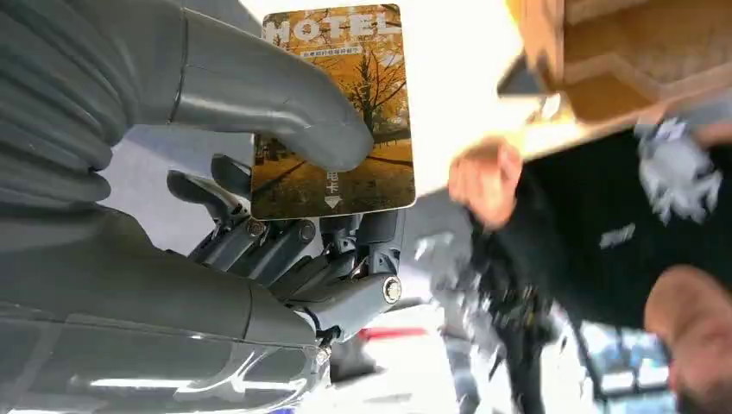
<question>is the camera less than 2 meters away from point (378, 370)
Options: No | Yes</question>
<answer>Yes</answer>
